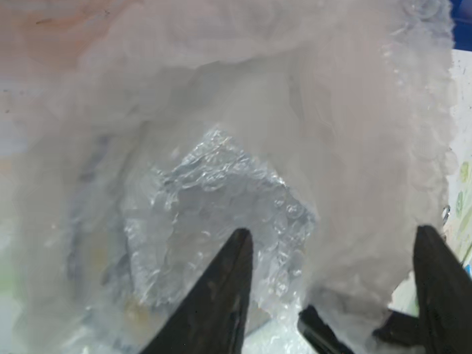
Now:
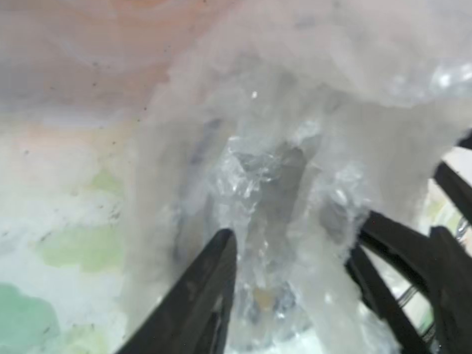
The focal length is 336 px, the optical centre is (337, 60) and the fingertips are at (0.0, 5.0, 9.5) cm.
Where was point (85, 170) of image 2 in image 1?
[6, 198]
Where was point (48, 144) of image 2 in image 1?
out of view
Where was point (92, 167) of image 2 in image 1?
[14, 194]
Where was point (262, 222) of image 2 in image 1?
[201, 232]
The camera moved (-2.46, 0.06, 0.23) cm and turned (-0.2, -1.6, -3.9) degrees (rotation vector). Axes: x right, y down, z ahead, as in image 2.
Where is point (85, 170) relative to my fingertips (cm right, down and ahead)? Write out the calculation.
Match in image 1: (6, 198)
Lens distortion: small
Corrected for the turn = (6, 198) rotated by (0.2, 1.6, 3.9) degrees = (16, 171)
Disparity in x = 16 - 85 = -69 px
Pixels from centre = 16 - 337 = -321 px
Depth = (focal length · move right - pixels from centre · move ahead) / disparity = (336 · (-2.46) - (-321) · 0.23) / (-69) = (-826.56 - (-73.83)) / (-69) = -752.73 / (-69) = 10.9 cm
Right of the camera ≈ -8.2 cm
Down from the camera ≈ 3.3 cm
Offset = (right, down, depth) - fingertips = (-8.2, 3.3, 10.9) - (0.0, 5.0, 9.5) = (-8.2, -1.7, 1.4) cm
Between the fingers? no
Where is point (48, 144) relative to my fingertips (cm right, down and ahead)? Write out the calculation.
Match in image 1: out of view, so can't triangulate
Depth ≈ 10.2 cm
Right of the camera ≈ -8.8 cm
Down from the camera ≈ 2.4 cm
Offset = (right, down, depth) - fingertips = (-8.8, 2.4, 10.2) - (0.0, 5.0, 9.5) = (-8.8, -2.6, 0.7) cm
Between the fingers? no
